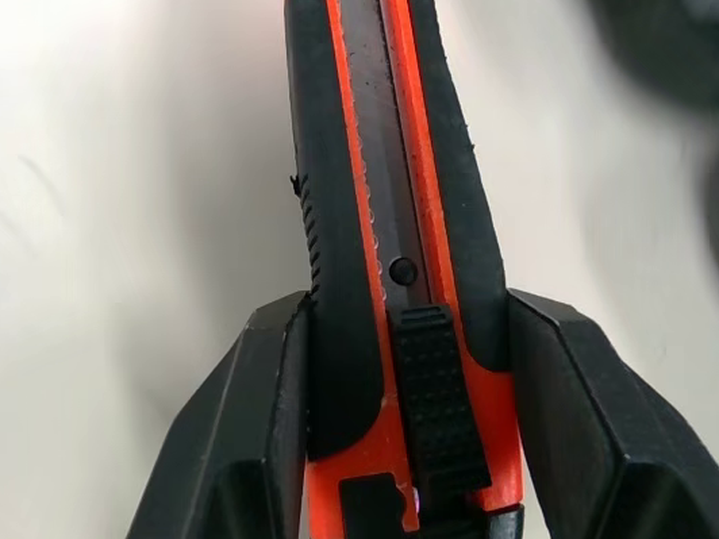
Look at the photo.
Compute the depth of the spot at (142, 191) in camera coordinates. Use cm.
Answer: 12.4 centimetres.
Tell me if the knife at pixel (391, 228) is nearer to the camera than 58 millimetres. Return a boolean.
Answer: False
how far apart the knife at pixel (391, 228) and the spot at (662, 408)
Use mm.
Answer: 54 millimetres.
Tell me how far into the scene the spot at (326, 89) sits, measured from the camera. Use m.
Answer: 0.104 metres.
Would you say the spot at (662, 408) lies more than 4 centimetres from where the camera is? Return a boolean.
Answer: True
